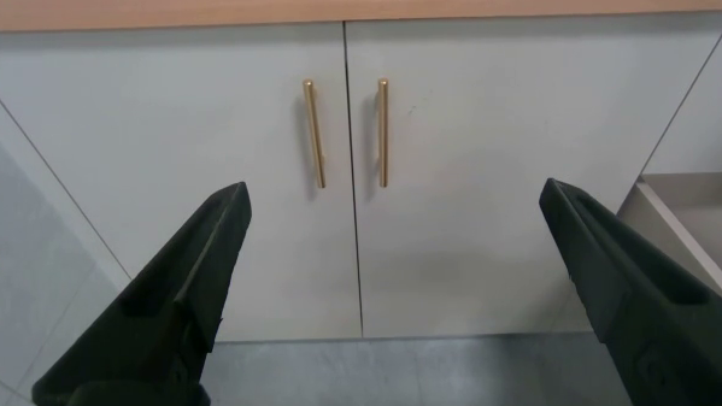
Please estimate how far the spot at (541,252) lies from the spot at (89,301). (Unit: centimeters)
Around 76.5 cm, point to point.
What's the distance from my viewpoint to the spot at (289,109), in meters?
Close to 0.468 m.
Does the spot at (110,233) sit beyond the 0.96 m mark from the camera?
No
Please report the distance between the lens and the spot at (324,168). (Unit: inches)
Its depth is about 21.0 in.
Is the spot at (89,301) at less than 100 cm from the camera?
Yes
